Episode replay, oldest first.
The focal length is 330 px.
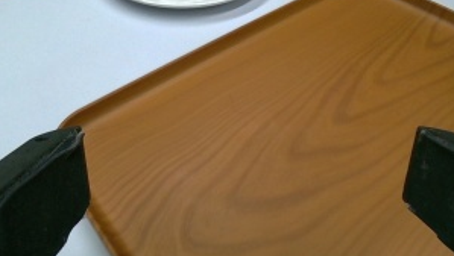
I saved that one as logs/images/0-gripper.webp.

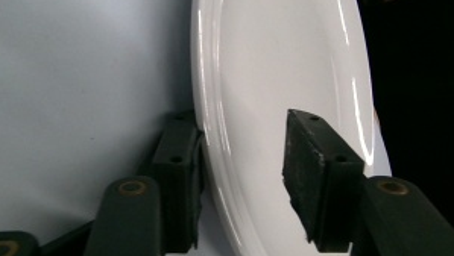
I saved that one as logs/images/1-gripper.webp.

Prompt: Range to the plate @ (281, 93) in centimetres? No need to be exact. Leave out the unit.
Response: 17

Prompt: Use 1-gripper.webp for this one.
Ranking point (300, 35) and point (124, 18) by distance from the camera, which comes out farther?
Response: point (300, 35)

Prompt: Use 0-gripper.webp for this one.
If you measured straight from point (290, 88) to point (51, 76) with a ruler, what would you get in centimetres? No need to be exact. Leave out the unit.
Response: 20

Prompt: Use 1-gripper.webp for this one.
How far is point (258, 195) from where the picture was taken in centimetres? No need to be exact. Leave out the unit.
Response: 14

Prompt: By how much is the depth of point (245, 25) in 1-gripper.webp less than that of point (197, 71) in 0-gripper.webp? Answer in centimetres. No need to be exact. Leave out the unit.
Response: 14

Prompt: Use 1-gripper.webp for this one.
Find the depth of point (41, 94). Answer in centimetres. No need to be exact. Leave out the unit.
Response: 7

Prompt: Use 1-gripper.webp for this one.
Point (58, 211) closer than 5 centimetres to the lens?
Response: No.

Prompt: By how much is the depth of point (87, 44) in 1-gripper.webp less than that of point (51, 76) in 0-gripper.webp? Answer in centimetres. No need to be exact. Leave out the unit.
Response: 20

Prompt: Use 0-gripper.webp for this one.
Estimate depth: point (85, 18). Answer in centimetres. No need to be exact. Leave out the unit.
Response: 34

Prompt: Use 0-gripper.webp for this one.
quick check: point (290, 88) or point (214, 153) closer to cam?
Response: point (214, 153)

